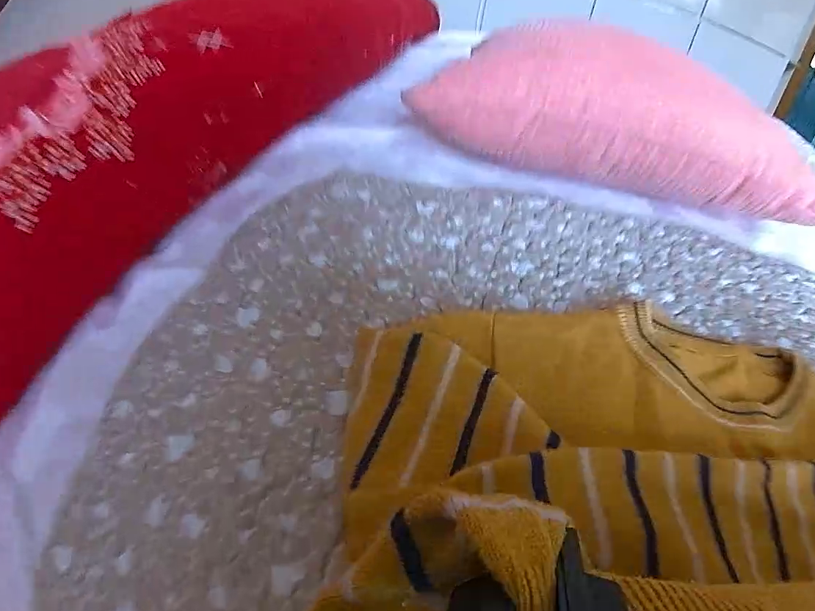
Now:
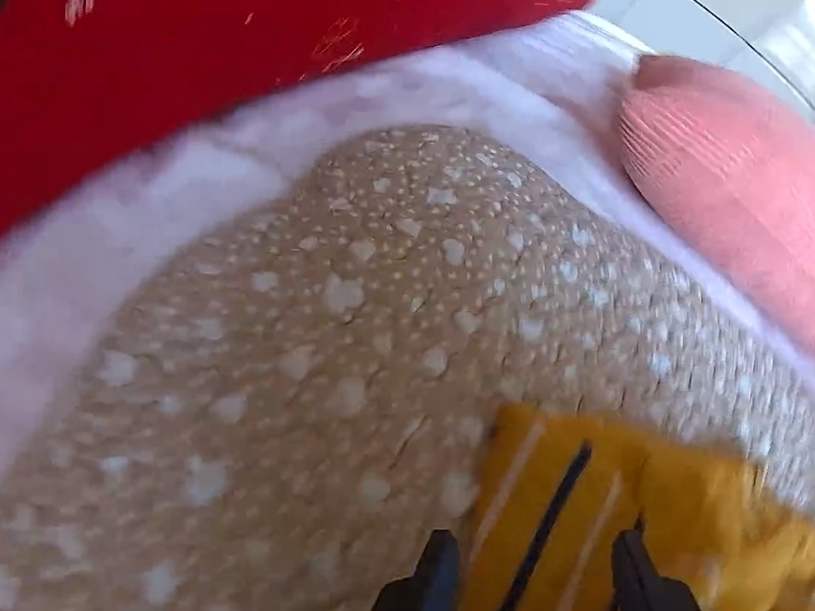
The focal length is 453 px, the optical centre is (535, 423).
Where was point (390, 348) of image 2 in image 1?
[282, 333]
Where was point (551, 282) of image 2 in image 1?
[401, 248]
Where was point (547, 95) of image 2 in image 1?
[394, 121]
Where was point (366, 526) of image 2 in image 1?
[277, 440]
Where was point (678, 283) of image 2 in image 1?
[532, 205]
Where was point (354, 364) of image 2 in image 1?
[259, 350]
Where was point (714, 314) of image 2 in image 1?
[581, 214]
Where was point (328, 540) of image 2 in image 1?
[254, 457]
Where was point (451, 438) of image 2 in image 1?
[329, 369]
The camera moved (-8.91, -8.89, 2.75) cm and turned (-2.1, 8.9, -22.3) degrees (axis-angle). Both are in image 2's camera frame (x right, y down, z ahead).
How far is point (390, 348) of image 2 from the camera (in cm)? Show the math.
Match in image 1: (282, 333)
Lens distortion: too large to triangulate
Estimated depth ≈ 18.0 cm
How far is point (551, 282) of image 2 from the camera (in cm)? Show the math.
Match in image 1: (401, 248)
Lens distortion: too large to triangulate
Estimated depth ≈ 24.3 cm
